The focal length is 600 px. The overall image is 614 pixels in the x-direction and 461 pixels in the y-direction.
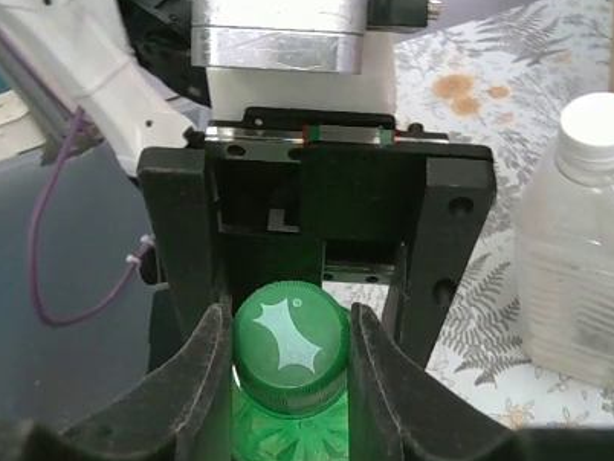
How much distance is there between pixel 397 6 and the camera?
14.6 centimetres

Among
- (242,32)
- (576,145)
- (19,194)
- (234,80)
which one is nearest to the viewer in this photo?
(242,32)

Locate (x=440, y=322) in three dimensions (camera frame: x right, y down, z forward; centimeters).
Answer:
(4.6, 3.2, 20.7)

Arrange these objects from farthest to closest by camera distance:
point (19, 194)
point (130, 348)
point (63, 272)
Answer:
point (19, 194) > point (63, 272) > point (130, 348)

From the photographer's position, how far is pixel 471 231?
191 mm

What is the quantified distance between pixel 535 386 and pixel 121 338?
40.3cm

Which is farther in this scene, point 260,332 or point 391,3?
point 391,3

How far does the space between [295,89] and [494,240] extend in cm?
40.3

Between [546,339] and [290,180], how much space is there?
0.285m

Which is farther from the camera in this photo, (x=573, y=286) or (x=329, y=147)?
(x=573, y=286)

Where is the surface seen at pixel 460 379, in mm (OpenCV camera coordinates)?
(122, 119, 478)

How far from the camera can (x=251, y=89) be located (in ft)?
0.628

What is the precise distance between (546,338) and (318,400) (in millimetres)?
345

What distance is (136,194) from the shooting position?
765mm

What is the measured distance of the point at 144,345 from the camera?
60.5 centimetres

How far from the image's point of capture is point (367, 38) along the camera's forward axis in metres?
0.171

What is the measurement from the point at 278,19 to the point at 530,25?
0.679 metres

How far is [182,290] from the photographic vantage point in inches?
8.16

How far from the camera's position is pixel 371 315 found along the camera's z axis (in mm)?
133

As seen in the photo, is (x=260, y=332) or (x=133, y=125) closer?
(x=260, y=332)

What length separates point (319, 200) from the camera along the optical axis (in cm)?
20.9

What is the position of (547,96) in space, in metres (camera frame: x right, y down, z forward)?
(0.257, -0.143, 0.644)
